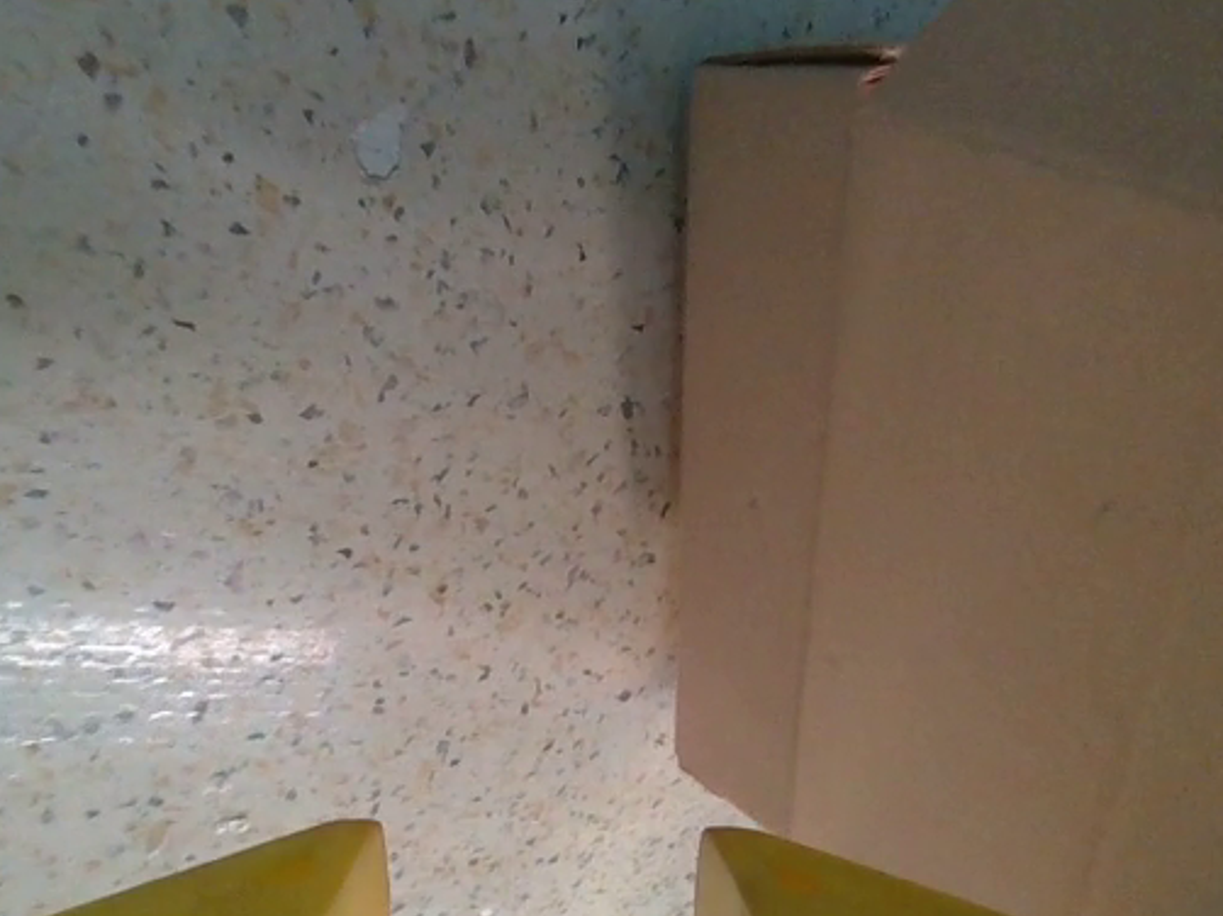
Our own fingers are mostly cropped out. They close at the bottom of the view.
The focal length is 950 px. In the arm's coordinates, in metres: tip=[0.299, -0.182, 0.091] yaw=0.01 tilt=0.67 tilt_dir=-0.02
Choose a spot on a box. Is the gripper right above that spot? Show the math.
Box: pixel (997, 364)
Going straight down, the gripper lands at: (228, 555)
Offset right in the image ≈ 0.068 m
Offset up in the image ≈ 0.037 m
Image right, in the arm's axes = (cos(yaw), sin(yaw)) = (cos(0.01), sin(0.01)) = (1.000, 0.010)
Image up, in the arm's axes = (-sin(yaw), cos(yaw)) = (-0.010, 1.000)
Move = offset right × image right + offset up × image up = 0.068 × (1.000, 0.010) + 0.037 × (-0.010, 1.000) = (0.068, 0.038) m
New position = tip + move = (0.299, -0.182) + (0.068, 0.038) = (0.367, -0.144) m
Distance to move = √(0.068² + 0.038²) = 0.078 m
Lined up (within 0.02 m)? 0.078 ≥ 0.02, so no
